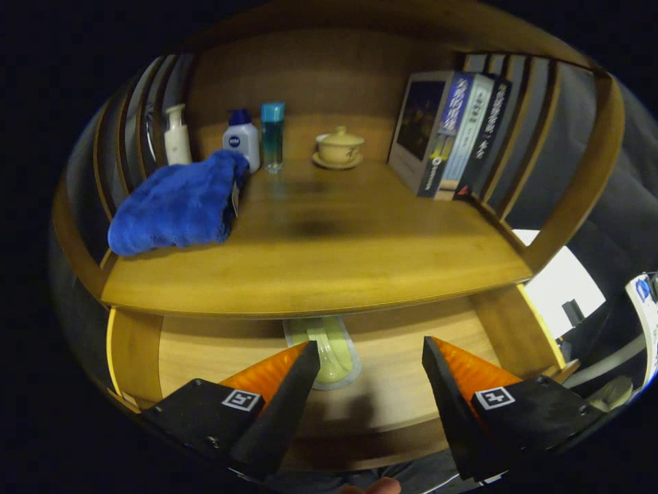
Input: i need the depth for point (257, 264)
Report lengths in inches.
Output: ~7.7 in
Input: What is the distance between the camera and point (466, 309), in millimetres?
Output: ~268 mm
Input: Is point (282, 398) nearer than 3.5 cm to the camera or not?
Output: no
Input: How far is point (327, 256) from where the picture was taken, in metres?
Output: ~0.203 m
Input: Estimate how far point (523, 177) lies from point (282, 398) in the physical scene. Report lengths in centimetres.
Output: ~33.2 cm
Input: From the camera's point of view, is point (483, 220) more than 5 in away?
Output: yes
